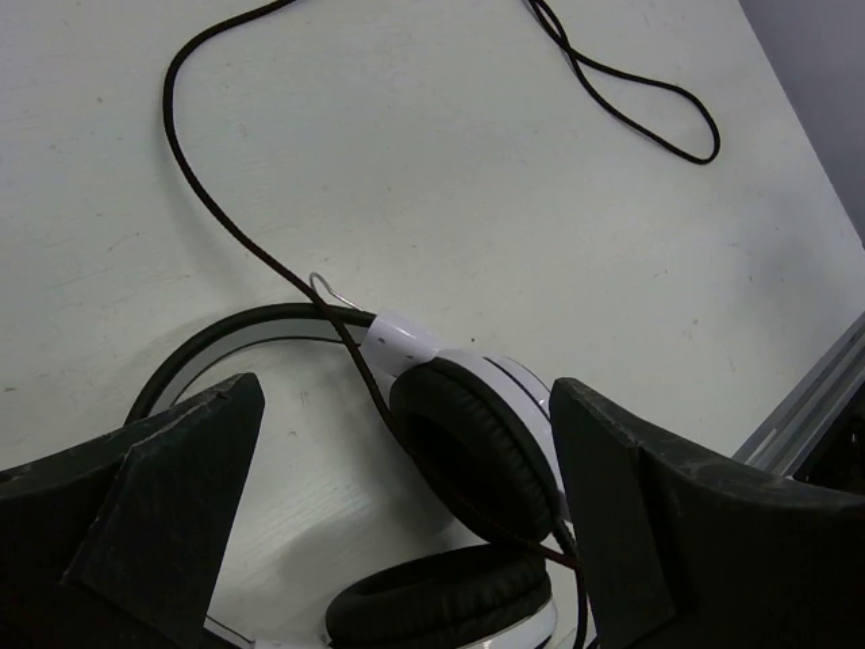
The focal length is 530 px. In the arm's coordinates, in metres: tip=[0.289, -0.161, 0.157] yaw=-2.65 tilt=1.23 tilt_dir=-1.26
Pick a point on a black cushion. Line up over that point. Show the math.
Black cushion: pixel (464, 429)
Going straight down, the gripper lands at: (286, 435)
Gap right in the image ≈ 0.056 m
Gap up in the image ≈ -0.002 m
Image right, in the arm's axes = (cos(yaw), sin(yaw)) = (cos(-2.65), sin(-2.65)) = (-0.882, -0.472)
Image up, in the arm's axes = (-sin(yaw), cos(yaw)) = (0.472, -0.882)
Move = gap right * image right + gap up * image up = 0.056 * (-0.882, -0.472) + (-0.002) * (0.472, -0.882) = (-0.050, -0.025) m
New position = tip + move = (0.289, -0.161) + (-0.050, -0.025) = (0.239, -0.186) m
Distance to move = sqrt((-0.050)^2 + (-0.025)^2) = 0.056 m
Already lined up (within 0.02 m)? 0.056 >= 0.02, so no
